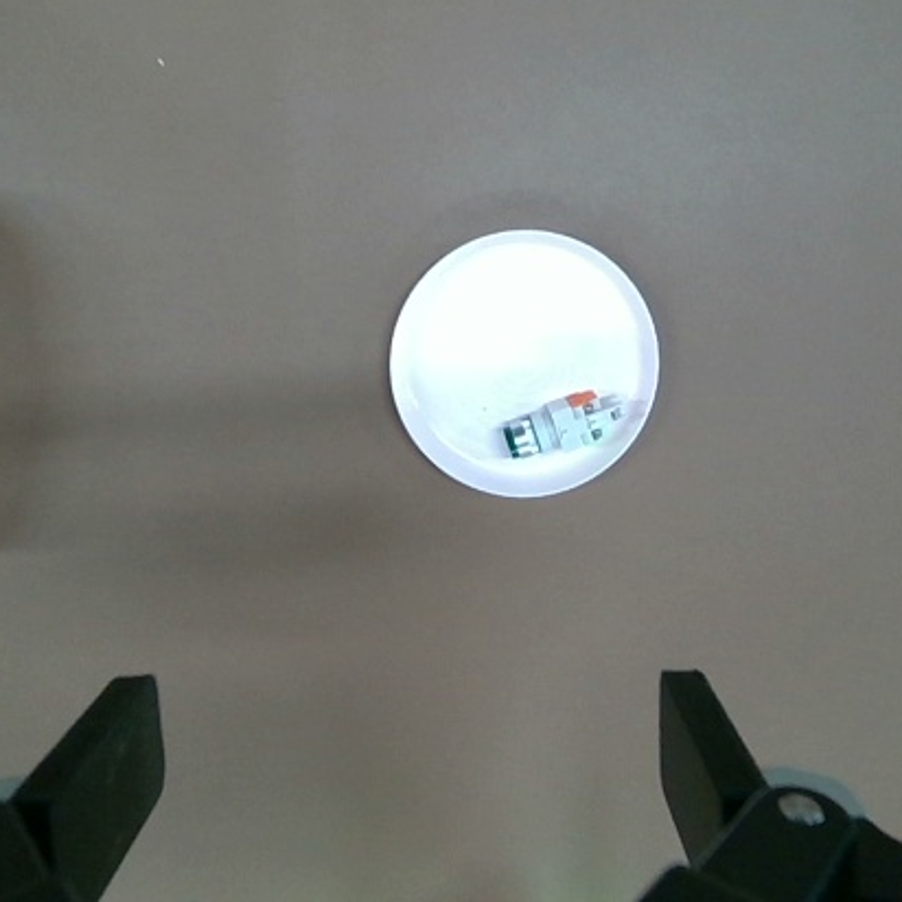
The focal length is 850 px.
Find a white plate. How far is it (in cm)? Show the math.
Position in the image: (506, 322)
Edge pixels: (388, 364), (657, 364)
Apparent size = 657 - 388 = 269 px
True size: about 18.6 cm
Distance = focal length * true size / apparent size = 850 * 18.6 / 269 = 58.8 cm
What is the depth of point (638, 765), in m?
0.640
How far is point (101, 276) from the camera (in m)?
0.588
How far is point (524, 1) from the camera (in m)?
0.565
